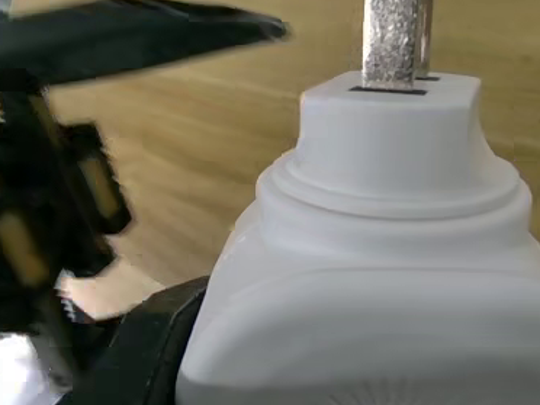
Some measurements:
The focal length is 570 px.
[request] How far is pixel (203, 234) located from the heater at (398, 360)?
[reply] 29.4 centimeters
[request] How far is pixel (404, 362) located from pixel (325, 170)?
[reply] 2.4 centimeters
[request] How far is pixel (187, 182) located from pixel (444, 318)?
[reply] 31.8 centimeters
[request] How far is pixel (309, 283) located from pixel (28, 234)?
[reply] 10.2 centimeters
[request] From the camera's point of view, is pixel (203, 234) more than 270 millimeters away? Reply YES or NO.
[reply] YES
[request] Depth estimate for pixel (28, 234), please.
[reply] 14.4 centimeters
